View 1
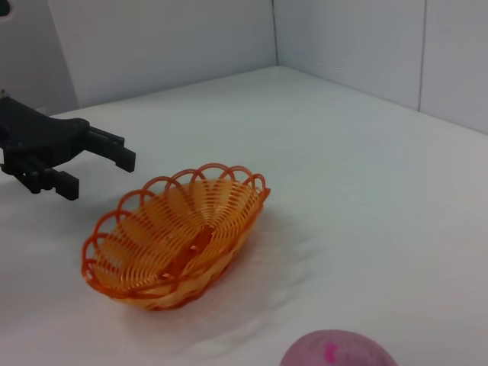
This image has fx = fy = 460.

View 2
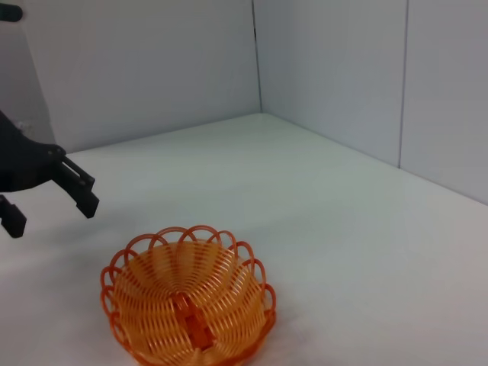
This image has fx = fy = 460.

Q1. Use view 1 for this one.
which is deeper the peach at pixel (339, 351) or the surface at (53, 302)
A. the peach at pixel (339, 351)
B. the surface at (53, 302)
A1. B

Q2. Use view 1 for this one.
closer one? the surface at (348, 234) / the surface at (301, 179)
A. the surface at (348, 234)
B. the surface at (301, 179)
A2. A

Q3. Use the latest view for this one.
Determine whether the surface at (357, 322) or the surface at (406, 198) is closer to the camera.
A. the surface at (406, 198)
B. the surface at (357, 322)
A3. B

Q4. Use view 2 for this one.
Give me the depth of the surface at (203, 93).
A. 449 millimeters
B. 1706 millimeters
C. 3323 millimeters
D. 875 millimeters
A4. D

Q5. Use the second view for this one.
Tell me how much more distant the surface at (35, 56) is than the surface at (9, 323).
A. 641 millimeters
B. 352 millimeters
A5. B

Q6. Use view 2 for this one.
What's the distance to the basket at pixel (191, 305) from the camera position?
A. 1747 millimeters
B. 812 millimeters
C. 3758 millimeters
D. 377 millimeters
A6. D

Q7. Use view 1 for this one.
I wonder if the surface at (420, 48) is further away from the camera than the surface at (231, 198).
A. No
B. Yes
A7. B

